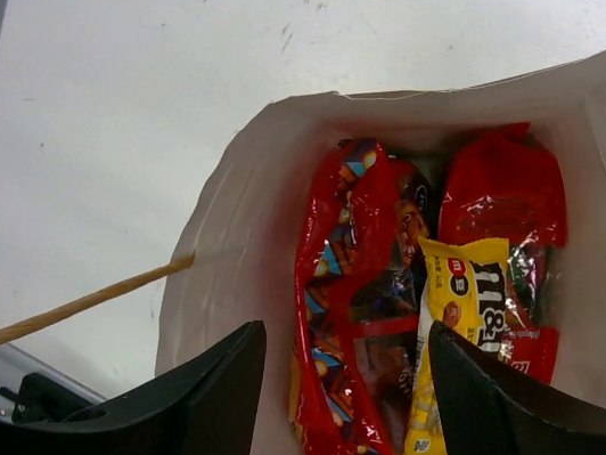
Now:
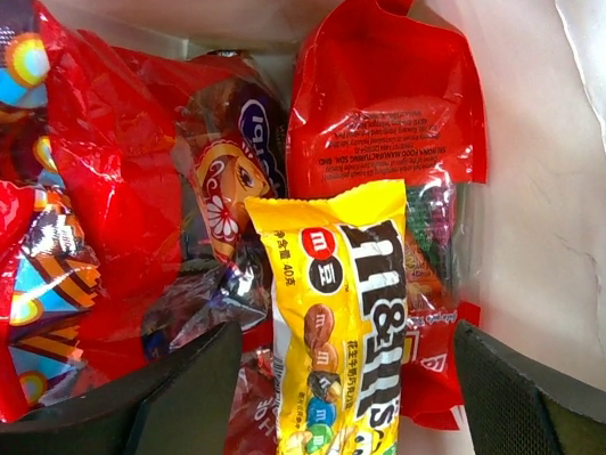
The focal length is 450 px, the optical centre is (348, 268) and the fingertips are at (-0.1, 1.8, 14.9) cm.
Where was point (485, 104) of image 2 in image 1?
[566, 198]
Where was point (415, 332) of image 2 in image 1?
[510, 340]
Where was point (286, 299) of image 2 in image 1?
[435, 295]
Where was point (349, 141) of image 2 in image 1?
[478, 213]
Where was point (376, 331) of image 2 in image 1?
[485, 326]
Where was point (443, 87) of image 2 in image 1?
[540, 185]
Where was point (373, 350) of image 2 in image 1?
[482, 338]
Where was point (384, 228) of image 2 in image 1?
[494, 266]
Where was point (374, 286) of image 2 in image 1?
[486, 298]
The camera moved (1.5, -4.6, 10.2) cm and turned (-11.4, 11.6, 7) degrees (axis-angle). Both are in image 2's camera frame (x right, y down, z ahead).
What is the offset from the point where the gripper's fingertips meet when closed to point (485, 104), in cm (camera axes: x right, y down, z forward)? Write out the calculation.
Match in image 1: (566, 198)
Lens distortion: small
With the camera's turn undone = (566, 198) rotated by (11.4, -11.6, -7) degrees = (456, 90)
Parallax in x = 456 - 485 = -29 px
Pixels from centre = 456 - 348 = 108 px
Depth = (focal length * move right - pixels from centre * move ahead) / parallax = (450 * 1.5 - 108 * 10.2) / (-29) = (675 - 1101.6) / (-29) = -426.6 / (-29) = 14.7 cm
Right of the camera = (x - centre x) * depth / focal length = (485 - 348) * 14.7 / 450 = 4.5 cm
Down from the camera = (y - centre y) * depth / focal length = (104 - 268) * 14.7 / 450 = -5.4 cm
Offset = (right, down, depth) - fingertips = (4.5, -5.4, 14.7) - (-0.1, 1.8, 14.9) = (4.6, -7.2, -0.2) cm
Between the fingers? no
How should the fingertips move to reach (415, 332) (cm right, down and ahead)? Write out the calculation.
Match in image 1: (510, 340)
Lens distortion: small
With the camera's turn undone = (510, 340) rotated by (11.4, -11.6, -7) degrees = (414, 235)
Parallax in y = 235 - 332 = -97 px
Pixels from centre = 235 - 268 = -33 px
Depth = (focal length * move down - pixels from centre * move ahead) / parallax = (450 * (-4.6) - (-33) * 10.2) / (-97) = (-2070 - (-336.6)) / (-97) = -1733.4 / (-97) = 17.9 cm
Right of the camera = (x - centre x) * depth / focal length = (415 - 348) * 17.9 / 450 = 2.7 cm
Down from the camera = (y - centre y) * depth / focal length = (332 - 268) * 17.9 / 450 = 2.5 cm
Offset = (right, down, depth) - fingertips = (2.7, 2.5, 17.9) - (-0.1, 1.8, 14.9) = (2.8, 0.7, 3.0) cm
Between the fingers? no
